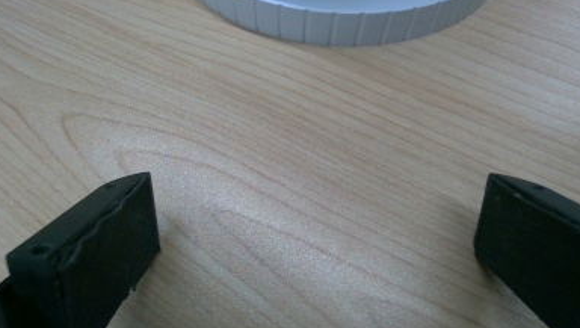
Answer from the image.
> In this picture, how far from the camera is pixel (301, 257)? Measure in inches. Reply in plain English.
3.7 in from the camera.
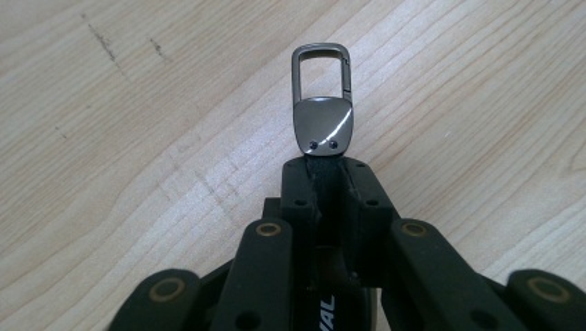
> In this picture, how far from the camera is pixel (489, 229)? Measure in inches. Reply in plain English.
5.4 in from the camera.
